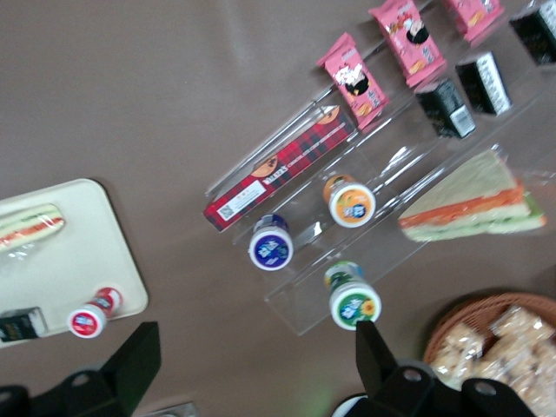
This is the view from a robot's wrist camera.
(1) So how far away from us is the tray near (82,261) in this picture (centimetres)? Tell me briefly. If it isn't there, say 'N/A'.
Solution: Around 60.9 centimetres.
